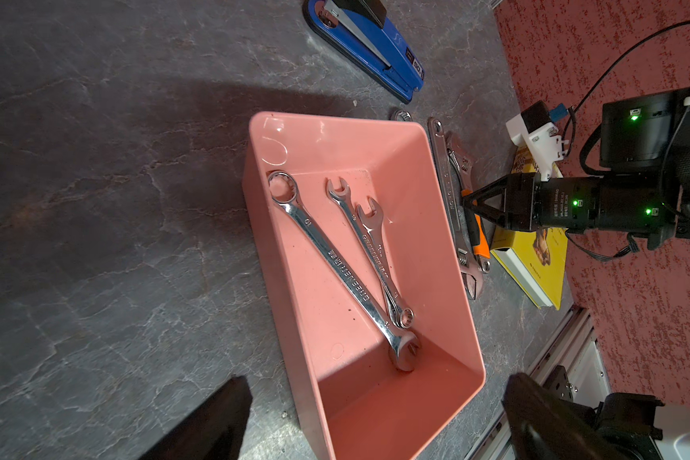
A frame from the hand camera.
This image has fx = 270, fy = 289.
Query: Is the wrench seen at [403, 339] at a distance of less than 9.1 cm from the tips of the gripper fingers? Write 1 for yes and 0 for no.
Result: 0
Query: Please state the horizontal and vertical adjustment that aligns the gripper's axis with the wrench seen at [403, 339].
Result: 2.6 cm right and 13.1 cm down
